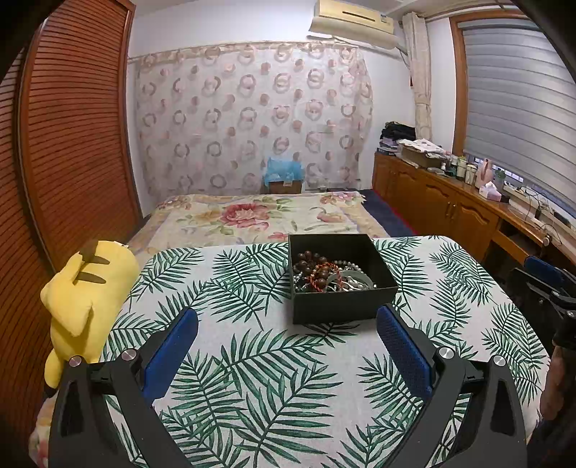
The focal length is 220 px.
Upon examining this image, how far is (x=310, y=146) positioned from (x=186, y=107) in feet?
4.104

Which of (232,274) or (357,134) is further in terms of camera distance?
(357,134)

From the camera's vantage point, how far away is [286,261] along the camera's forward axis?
374 mm

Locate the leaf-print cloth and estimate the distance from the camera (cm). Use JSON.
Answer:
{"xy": [252, 360], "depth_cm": 22.0}

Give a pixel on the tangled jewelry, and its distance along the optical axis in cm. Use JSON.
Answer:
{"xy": [329, 275], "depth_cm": 30.5}

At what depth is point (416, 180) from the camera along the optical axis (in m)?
1.552

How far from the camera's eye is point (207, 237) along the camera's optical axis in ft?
3.234

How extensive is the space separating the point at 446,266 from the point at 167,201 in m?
1.454

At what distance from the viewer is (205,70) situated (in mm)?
1427

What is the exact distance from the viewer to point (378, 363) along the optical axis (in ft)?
0.693

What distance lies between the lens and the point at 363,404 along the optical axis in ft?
0.562

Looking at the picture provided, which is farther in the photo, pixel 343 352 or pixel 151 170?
pixel 151 170

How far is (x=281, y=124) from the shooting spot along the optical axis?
184.5cm

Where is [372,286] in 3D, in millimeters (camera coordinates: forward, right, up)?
(281, 115, -55)

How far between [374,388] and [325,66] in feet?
7.570

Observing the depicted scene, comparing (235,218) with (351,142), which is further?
(351,142)

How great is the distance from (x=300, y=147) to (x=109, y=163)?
1663 millimetres

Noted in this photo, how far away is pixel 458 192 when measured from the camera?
1133 mm

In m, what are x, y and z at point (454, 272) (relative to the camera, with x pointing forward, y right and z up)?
(0.339, 0.324, -0.054)
